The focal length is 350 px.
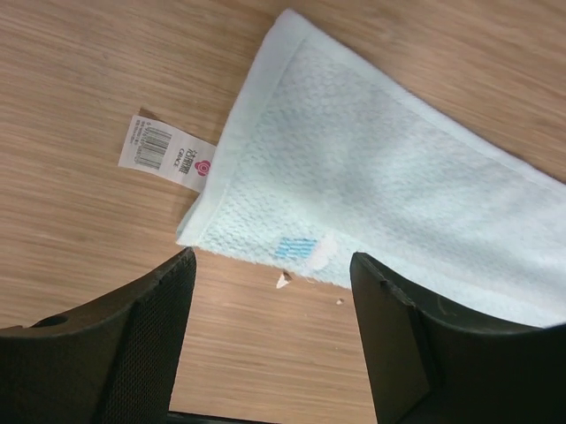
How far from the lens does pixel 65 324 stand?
0.070m

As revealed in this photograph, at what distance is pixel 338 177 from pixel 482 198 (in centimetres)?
8.3

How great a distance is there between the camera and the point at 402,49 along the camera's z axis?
0.147 m

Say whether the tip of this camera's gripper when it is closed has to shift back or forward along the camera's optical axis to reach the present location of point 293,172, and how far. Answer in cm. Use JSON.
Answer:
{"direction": "forward", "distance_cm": 2.7}

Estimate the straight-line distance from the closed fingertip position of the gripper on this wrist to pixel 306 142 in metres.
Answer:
0.058

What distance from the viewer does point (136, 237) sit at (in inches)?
8.15

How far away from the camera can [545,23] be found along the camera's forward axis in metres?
0.142

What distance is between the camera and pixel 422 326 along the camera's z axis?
7.7cm

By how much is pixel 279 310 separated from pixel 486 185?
0.517 feet

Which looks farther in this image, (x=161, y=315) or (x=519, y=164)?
(x=519, y=164)

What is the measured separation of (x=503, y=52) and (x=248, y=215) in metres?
0.141

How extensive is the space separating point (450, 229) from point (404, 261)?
0.034m

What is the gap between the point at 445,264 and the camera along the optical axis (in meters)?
0.221

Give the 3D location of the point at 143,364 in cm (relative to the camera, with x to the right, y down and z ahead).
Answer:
(-3.6, 3.9, 8.9)

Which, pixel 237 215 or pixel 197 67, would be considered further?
pixel 237 215

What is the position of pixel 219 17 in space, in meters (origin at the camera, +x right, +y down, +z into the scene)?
(-0.026, -0.079, 0.138)

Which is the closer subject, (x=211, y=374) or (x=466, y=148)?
(x=466, y=148)

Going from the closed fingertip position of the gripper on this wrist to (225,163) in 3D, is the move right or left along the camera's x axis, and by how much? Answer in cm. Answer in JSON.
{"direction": "left", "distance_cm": 2.5}

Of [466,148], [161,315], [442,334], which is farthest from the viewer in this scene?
[466,148]

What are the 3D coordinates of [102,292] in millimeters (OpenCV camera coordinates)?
(-125, 54, 237)

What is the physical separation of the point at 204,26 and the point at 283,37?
32 millimetres

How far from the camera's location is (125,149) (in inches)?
6.74

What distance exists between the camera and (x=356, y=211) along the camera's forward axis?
0.193 metres

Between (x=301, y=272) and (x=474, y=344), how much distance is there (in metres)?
0.169

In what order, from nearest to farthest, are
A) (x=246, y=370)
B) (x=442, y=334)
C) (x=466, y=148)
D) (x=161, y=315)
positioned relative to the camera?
(x=442, y=334)
(x=161, y=315)
(x=466, y=148)
(x=246, y=370)

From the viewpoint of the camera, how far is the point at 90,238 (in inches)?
8.16

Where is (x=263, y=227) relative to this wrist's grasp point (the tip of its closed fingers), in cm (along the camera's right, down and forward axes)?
(-0.8, -1.0, 5.0)
